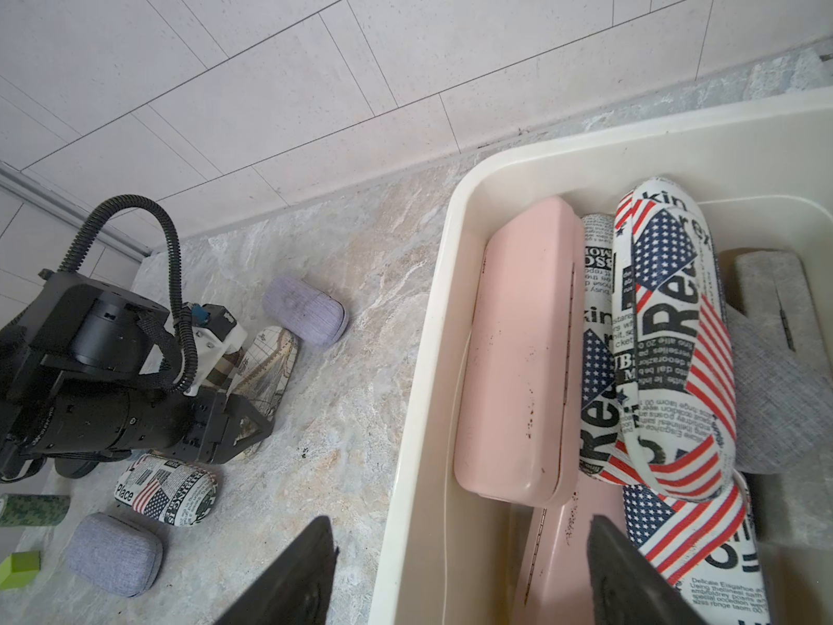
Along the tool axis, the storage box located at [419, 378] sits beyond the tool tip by 9.9 centimeters.
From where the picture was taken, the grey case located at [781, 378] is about 16.9 centimeters away.
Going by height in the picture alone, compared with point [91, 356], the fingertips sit lower.
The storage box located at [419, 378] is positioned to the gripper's left.
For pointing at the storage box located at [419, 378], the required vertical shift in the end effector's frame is down.
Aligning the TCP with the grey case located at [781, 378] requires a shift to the right.
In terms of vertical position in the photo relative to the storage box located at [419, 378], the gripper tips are further down.
